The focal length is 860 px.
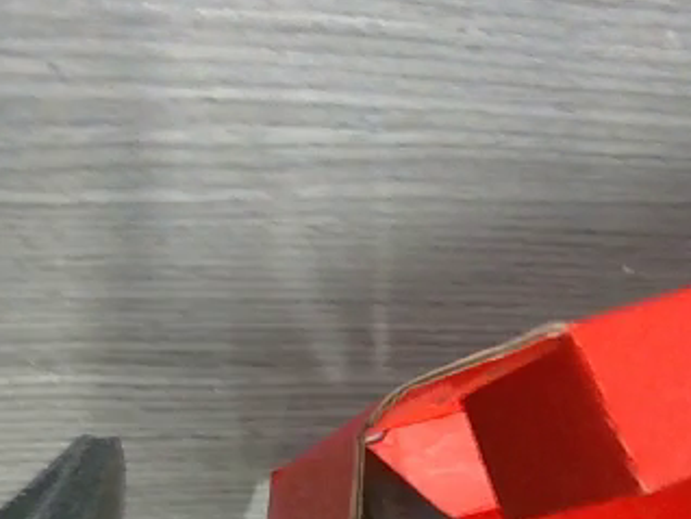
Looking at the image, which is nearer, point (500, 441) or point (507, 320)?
point (500, 441)

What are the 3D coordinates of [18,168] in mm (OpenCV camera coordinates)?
(-63, -18, 162)

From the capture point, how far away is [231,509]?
0.172 m

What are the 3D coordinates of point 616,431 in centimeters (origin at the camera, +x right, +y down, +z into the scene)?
(3.3, 2.1, 10.6)

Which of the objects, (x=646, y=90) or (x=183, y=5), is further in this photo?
(x=646, y=90)

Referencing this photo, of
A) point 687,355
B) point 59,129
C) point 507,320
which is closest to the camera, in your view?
point 687,355

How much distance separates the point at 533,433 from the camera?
0.120 metres

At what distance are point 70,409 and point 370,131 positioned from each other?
3.31 inches

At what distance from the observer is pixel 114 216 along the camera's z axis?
16.7 cm

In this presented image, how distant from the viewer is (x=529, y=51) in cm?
19.6

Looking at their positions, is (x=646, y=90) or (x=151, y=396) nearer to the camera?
(x=151, y=396)

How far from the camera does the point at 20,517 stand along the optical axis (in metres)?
0.099

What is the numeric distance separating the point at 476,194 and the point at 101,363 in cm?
8.8

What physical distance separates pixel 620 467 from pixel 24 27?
131 millimetres

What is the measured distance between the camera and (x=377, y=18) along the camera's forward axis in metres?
0.185

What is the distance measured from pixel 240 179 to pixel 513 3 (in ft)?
0.234

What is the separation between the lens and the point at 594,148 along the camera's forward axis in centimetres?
20.0

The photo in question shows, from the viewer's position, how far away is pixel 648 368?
0.109 metres

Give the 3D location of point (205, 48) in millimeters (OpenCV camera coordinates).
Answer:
(-28, -42, 174)

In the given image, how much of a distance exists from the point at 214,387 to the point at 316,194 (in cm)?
4.5

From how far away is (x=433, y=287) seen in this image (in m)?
0.188

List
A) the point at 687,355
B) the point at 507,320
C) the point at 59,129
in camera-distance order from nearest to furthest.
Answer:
the point at 687,355 < the point at 59,129 < the point at 507,320
